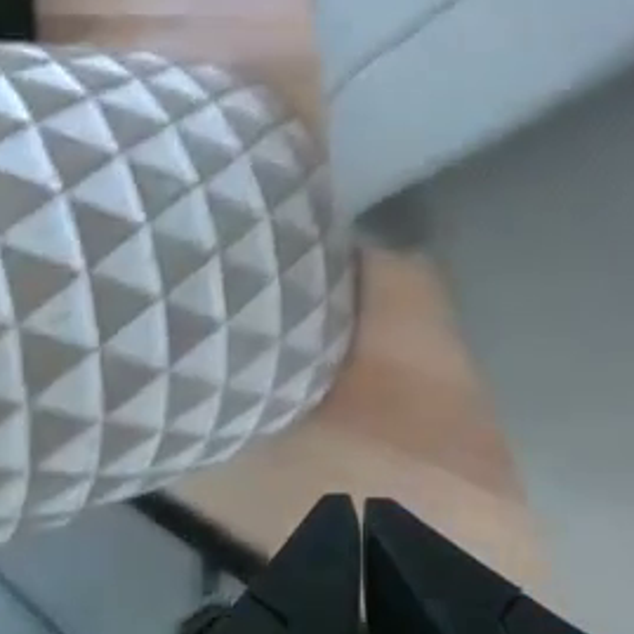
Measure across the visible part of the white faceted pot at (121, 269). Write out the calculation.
True size ≈ 11.5 cm
Edges: (19, 43), (139, 491)
Size in the image = √((139 - 19)² + (491 - 43)²) = 464 px
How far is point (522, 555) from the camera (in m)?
0.20
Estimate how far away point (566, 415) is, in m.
0.18
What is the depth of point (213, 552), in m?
0.31
